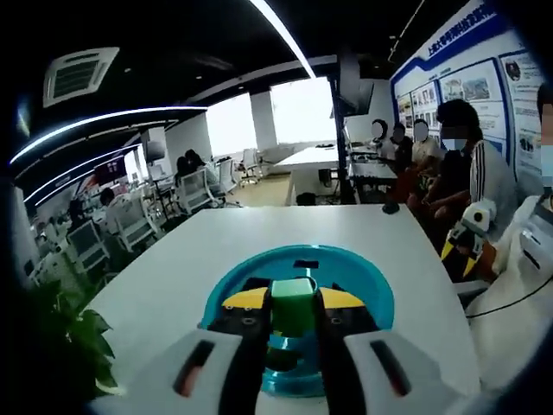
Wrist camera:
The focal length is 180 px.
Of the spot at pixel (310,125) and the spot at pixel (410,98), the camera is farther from the spot at pixel (310,125).
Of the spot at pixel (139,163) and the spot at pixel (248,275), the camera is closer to the spot at pixel (248,275).
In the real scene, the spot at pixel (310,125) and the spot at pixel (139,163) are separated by 5.3 m, point to point.
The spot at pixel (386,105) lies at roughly 3.5 m from the camera.
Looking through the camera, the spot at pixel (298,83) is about 3.9 m away.
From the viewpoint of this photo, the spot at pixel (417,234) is 0.5 m away.
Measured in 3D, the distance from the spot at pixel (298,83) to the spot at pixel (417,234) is 4.8 m.
